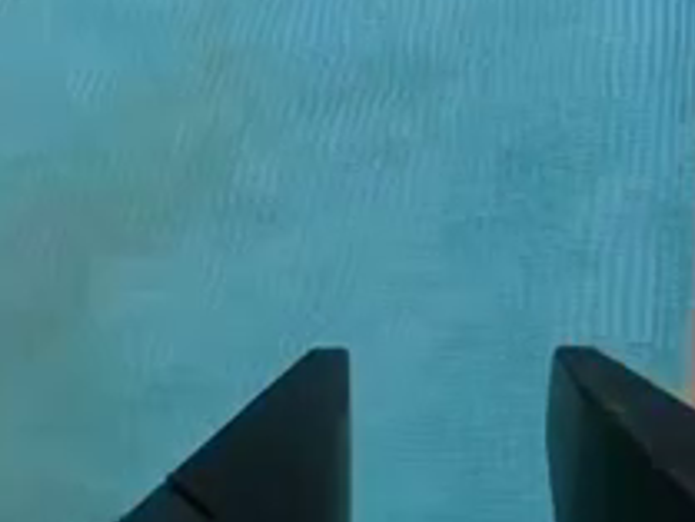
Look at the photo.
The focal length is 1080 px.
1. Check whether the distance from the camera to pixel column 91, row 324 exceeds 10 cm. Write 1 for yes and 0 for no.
1
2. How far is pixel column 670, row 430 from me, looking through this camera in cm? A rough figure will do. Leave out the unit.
9
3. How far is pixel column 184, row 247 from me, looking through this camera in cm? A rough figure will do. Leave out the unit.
18
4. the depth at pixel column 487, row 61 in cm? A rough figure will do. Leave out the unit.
19
